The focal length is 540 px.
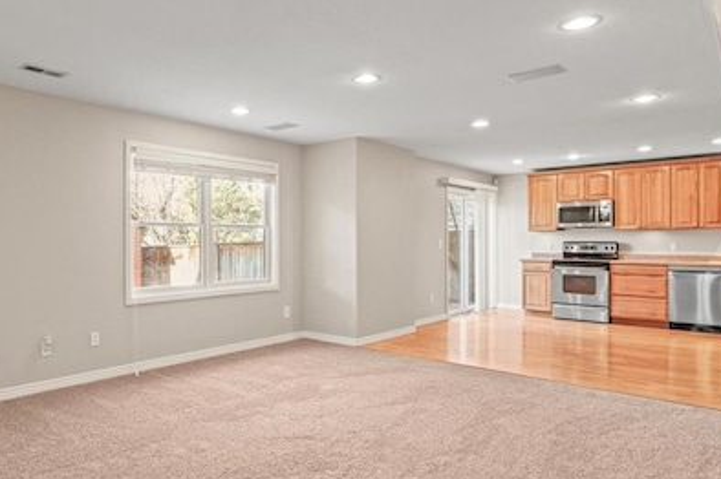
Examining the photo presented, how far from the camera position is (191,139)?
17.3 ft

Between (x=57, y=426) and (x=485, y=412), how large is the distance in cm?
289

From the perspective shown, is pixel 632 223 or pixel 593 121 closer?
pixel 593 121

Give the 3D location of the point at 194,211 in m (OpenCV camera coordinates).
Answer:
(-1.74, -0.30, 5.45)

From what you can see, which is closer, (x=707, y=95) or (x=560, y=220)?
(x=707, y=95)

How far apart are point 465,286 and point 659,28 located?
21.3ft

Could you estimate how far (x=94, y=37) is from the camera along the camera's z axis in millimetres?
2978

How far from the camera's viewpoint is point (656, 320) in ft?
26.4

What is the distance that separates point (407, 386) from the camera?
4.53 metres

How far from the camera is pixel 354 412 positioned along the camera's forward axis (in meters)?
3.82

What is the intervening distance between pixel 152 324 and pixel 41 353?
1057mm

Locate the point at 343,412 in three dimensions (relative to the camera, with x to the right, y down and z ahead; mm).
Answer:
(-140, 1207, 3807)

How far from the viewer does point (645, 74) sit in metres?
4.13

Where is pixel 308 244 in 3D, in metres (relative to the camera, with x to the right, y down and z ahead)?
(-0.67, 0.06, 6.62)

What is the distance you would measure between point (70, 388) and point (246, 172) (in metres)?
2.87

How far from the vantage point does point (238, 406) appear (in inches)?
150

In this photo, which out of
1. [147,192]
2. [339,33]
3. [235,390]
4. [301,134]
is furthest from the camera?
[301,134]

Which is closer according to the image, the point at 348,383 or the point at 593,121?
the point at 348,383

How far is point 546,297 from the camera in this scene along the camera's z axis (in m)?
9.05

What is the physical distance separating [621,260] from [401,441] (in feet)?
20.9

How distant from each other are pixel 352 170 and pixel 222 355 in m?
2.52

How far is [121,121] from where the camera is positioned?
4.66m

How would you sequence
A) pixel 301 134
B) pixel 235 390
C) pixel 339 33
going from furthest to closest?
pixel 301 134
pixel 235 390
pixel 339 33
